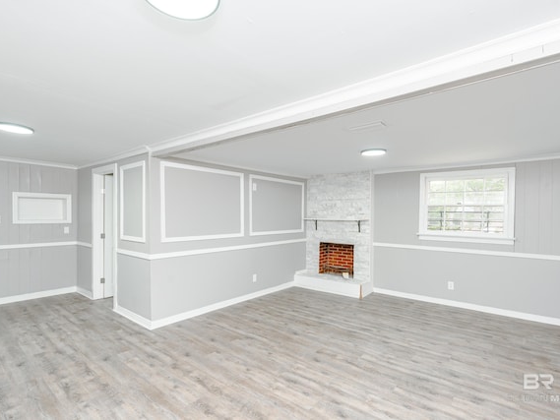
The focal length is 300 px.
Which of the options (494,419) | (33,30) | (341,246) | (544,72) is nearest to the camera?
(33,30)

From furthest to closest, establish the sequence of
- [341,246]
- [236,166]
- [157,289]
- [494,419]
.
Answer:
[341,246] → [236,166] → [157,289] → [494,419]

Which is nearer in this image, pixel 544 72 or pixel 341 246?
pixel 544 72

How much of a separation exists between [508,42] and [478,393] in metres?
2.54

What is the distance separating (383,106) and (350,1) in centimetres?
108

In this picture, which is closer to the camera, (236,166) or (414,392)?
(414,392)

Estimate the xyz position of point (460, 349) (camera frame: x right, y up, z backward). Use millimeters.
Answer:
(1914, -1485, -3222)

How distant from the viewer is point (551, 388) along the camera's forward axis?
8.30 feet

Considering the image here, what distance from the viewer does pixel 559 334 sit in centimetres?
361

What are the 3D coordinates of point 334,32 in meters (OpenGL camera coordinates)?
(0.25, 0.82, -1.39)

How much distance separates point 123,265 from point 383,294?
4237 mm

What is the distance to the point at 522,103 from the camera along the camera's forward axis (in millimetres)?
2104

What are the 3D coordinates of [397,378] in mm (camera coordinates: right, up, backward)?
(1032, -1484, -2670)

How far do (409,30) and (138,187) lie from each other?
3.66m

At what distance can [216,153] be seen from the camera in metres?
3.91

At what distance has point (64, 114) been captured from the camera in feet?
8.33

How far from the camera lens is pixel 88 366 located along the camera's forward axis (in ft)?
9.31

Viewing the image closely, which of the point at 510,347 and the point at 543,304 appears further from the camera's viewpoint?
the point at 543,304

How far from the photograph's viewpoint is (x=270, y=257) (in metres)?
5.55

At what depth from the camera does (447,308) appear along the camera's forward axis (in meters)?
4.59

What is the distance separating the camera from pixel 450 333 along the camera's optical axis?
3.63 m

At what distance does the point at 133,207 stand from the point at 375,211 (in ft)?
13.1

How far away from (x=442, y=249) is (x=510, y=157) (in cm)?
160
